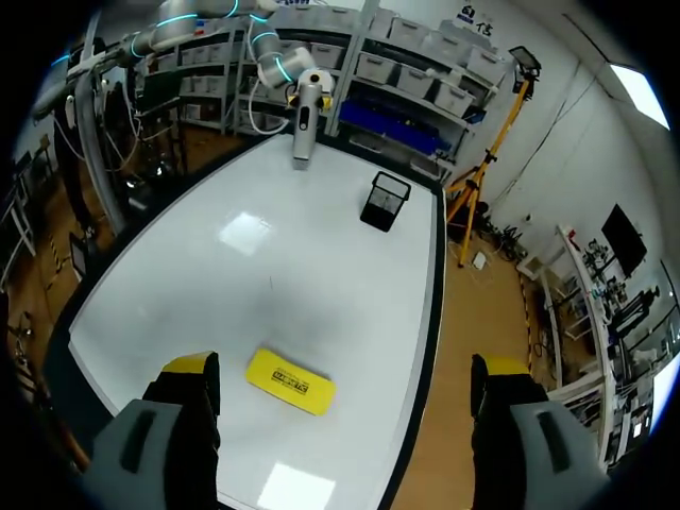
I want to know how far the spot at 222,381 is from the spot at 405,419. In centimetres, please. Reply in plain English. The actual distance between the spot at 222,381 and the spot at 405,419 is close to 25.9 cm.
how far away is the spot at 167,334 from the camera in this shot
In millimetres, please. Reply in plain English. Measured from the camera, the spot at 167,334 is 238 mm away.
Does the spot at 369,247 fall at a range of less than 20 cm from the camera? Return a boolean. False
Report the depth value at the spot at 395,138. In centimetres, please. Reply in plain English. The camera sees the spot at 395,138 at a depth of 165.1 cm.
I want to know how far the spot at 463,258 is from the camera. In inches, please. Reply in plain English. The distance between the lens and the spot at 463,258 is 67.5 in.
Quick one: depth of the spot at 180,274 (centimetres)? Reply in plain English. Looking through the camera, the spot at 180,274 is about 30.0 cm away.
